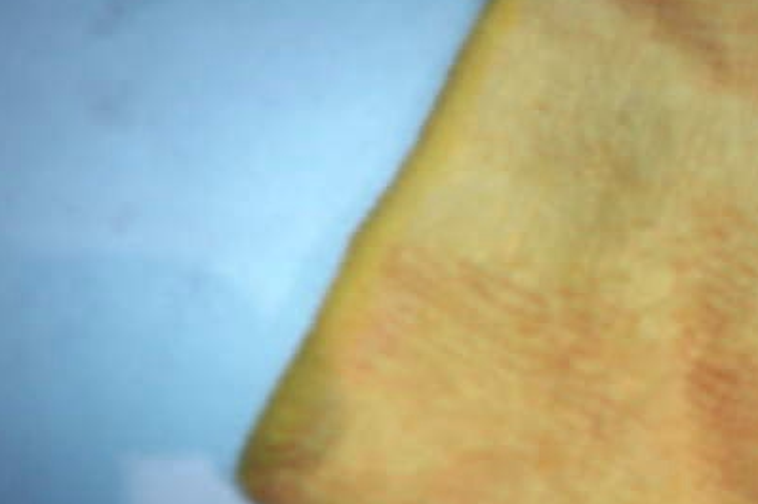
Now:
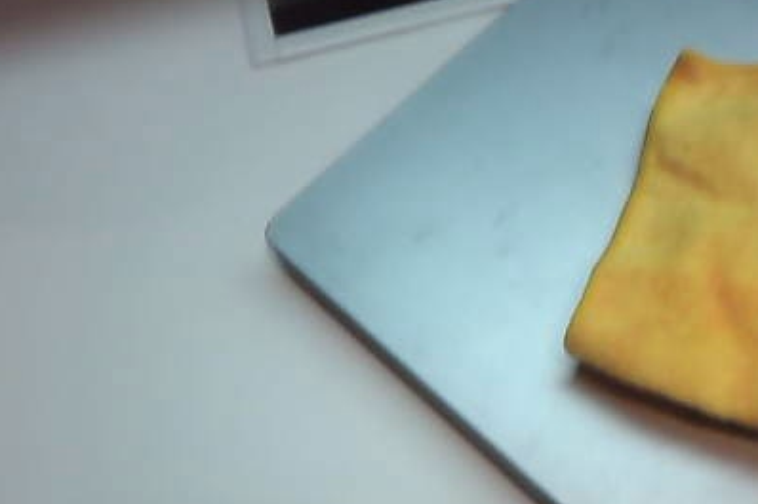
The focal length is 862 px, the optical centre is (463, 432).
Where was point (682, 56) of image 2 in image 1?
out of view
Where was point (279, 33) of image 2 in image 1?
out of view
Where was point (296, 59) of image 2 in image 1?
out of view
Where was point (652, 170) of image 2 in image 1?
out of view
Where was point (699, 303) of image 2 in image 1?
[655, 410]
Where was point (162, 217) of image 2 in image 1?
out of view
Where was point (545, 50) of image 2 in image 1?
out of view
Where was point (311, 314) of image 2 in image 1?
out of view
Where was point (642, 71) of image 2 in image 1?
out of view
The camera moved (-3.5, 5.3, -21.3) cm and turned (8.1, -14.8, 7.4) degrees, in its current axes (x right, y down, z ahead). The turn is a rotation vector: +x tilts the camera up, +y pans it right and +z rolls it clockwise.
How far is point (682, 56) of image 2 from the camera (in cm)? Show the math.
In image 1: out of view, so can't triangulate
Estimated depth ≈ 35.1 cm
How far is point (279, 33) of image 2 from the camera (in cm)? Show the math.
In image 1: out of view, so can't triangulate
Estimated depth ≈ 42.0 cm
